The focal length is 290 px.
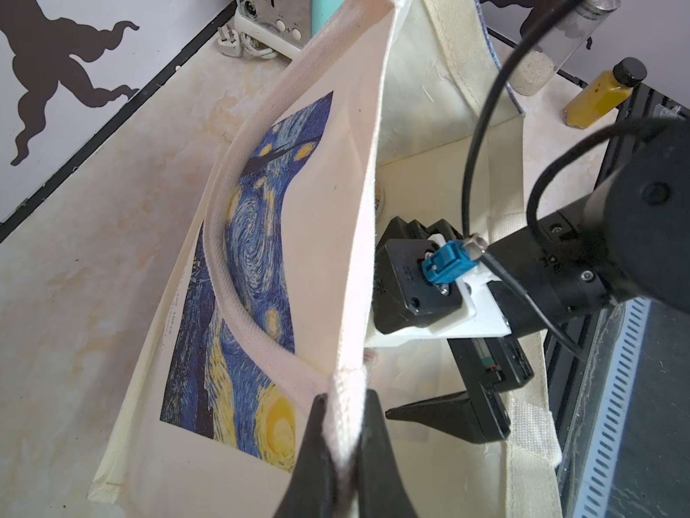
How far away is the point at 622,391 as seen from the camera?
1.372ft

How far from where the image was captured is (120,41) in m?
0.410

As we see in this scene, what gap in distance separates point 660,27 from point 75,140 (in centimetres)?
99.5

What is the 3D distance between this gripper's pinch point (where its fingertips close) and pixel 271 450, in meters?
0.071

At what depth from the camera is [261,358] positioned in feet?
0.459

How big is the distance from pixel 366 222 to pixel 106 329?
1.344 feet

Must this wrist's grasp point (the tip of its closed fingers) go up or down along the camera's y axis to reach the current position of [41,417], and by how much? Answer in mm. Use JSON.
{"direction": "down", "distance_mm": 121}

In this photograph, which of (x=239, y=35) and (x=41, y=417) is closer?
(x=41, y=417)

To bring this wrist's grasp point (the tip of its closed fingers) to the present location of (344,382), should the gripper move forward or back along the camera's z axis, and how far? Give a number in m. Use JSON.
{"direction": "back", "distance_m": 0.021}

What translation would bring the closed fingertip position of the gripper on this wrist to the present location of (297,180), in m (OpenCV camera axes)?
(-0.024, -0.087, 0.059)

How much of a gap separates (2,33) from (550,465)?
0.664 meters

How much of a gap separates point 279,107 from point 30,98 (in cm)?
40.1

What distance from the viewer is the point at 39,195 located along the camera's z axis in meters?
0.400

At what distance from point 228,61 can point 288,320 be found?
1.684 ft

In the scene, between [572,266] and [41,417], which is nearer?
[572,266]

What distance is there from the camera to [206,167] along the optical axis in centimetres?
42.4

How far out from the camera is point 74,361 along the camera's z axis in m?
0.343

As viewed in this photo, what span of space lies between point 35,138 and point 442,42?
0.520 meters

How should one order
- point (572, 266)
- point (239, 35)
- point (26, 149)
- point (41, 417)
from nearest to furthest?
point (572, 266)
point (41, 417)
point (26, 149)
point (239, 35)

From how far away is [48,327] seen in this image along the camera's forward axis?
0.348m

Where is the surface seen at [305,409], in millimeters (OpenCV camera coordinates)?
(-14, 48, 101)

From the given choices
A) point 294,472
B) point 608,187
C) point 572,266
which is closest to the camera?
point 294,472

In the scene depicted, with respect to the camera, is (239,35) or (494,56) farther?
(239,35)

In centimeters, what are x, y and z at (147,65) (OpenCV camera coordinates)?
(-32.7, -29.9, 45.8)

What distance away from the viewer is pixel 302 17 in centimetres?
41.9

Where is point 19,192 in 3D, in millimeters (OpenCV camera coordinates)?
(-453, -87, 386)

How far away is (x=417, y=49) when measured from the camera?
0.223 m
